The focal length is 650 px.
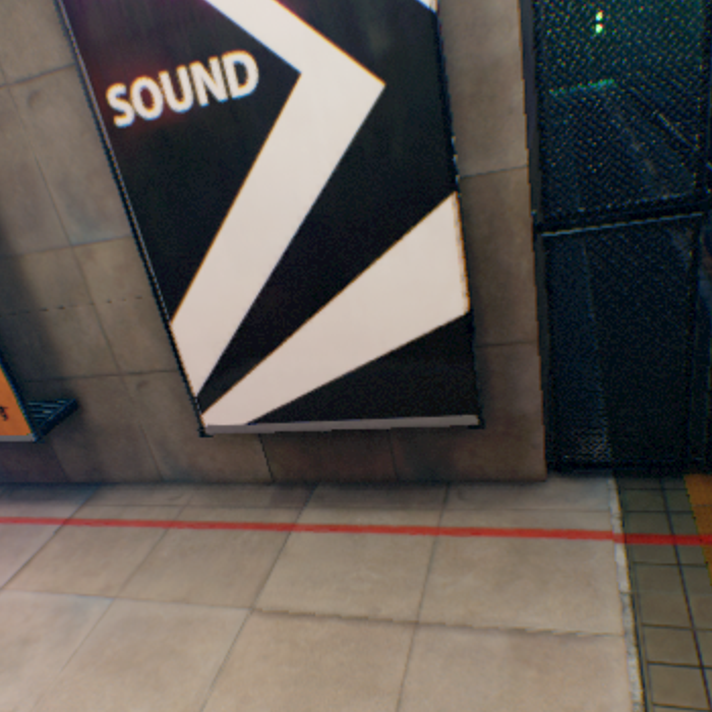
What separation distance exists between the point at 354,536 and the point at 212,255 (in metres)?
2.97

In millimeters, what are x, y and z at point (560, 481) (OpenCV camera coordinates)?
(2004, 1276, 6524)

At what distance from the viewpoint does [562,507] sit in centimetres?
614

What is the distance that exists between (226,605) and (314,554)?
96cm

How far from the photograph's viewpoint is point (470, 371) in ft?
17.4

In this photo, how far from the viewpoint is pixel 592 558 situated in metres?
5.46

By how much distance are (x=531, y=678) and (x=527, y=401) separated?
258cm

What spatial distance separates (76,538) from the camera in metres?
7.08

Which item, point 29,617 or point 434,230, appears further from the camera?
point 29,617

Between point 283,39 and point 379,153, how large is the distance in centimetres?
98

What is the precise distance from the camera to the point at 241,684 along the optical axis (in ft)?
15.7

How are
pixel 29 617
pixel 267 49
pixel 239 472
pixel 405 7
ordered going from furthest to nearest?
pixel 239 472 → pixel 29 617 → pixel 267 49 → pixel 405 7

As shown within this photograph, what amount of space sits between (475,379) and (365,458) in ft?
6.71

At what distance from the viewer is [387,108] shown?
4.66m

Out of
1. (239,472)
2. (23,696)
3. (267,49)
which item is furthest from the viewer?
(239,472)

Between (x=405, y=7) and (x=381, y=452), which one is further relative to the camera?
(x=381, y=452)

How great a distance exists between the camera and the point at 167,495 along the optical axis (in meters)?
7.59

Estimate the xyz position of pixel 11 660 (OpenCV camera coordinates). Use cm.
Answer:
(-315, 278, 544)

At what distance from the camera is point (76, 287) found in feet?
22.9

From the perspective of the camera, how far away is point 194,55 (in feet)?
15.8

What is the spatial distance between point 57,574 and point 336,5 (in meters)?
5.84

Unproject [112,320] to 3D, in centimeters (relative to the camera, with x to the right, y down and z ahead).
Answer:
(-268, -36, 703)

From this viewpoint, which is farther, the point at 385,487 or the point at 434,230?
the point at 385,487
